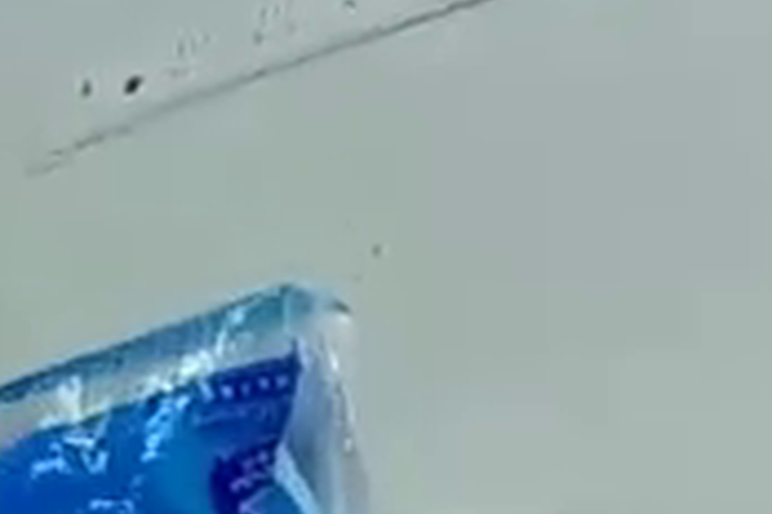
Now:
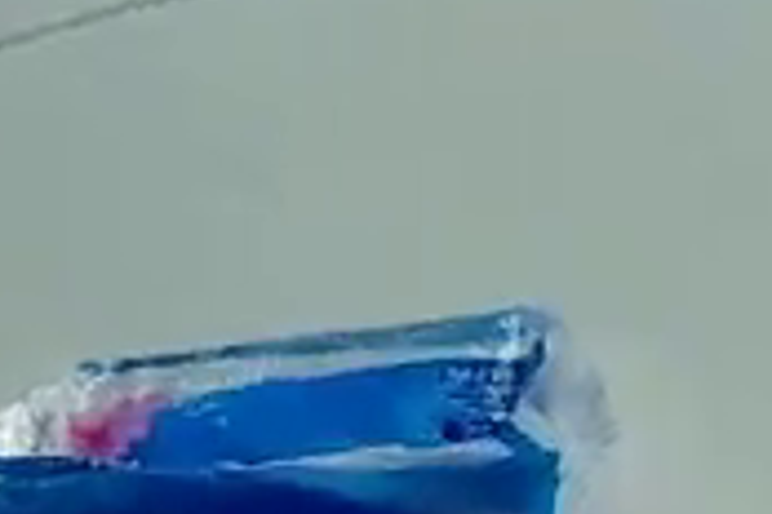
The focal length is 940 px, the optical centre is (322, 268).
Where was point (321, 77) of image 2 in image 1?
[352, 180]
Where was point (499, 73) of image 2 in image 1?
[529, 157]
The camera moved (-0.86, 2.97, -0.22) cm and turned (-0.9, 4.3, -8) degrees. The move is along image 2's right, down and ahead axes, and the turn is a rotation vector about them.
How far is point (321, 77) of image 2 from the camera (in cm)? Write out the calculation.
Match in image 1: (352, 180)
Lens distortion: small
Without the rotation = (352, 180) rotated by (0.9, -4.3, 8) degrees = (295, 165)
Shift in y = 165 - 77 = 88 px
Pixels from centre = 165 - 268 = -103 px
Depth = (focal length × move down - pixels from centre × move ahead) / shift = (940 × 2.97 - (-103) × (-0.22)) / 88 = (2791.8 - 22.66) / 88 = 2769.14 / 88 = 31.5 cm
